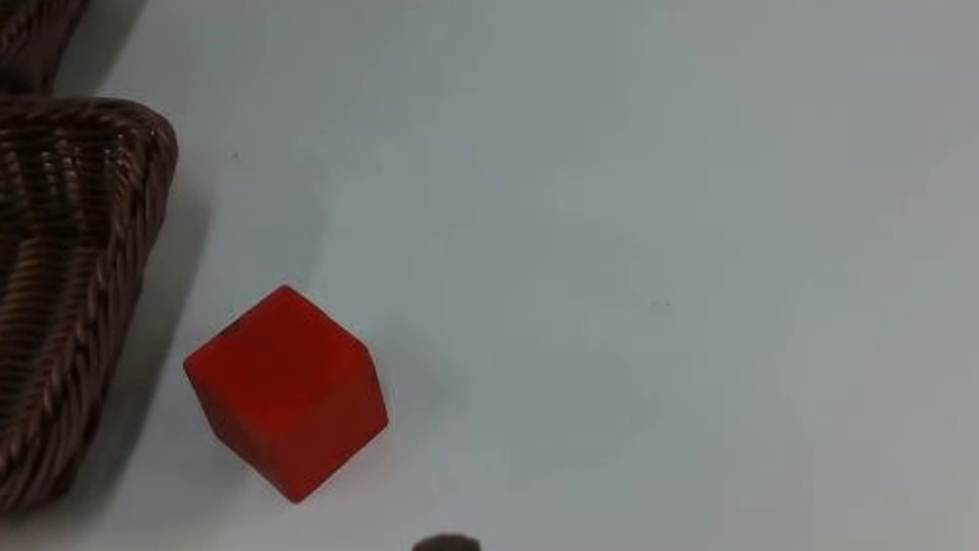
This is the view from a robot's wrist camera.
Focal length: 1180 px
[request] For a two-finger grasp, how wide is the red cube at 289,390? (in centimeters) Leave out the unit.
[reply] 6.4
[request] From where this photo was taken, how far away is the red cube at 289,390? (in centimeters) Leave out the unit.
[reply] 41.1
